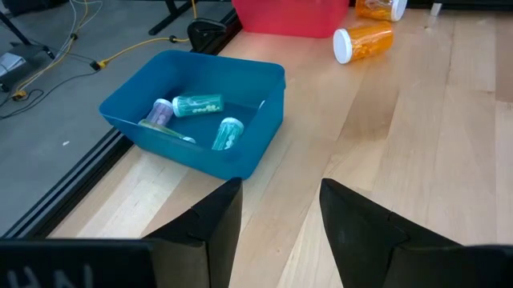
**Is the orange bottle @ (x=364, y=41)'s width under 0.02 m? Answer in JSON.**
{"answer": false}

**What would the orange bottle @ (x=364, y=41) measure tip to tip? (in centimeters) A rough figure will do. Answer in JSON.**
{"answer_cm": 8}

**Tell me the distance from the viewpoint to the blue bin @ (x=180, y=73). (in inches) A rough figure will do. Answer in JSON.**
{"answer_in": 14}

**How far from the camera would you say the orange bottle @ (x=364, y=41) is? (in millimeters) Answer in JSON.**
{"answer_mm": 344}

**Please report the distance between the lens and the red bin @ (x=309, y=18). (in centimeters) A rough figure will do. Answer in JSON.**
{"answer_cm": 40}

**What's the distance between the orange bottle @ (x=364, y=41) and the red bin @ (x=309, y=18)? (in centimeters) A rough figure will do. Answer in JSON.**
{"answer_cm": 10}

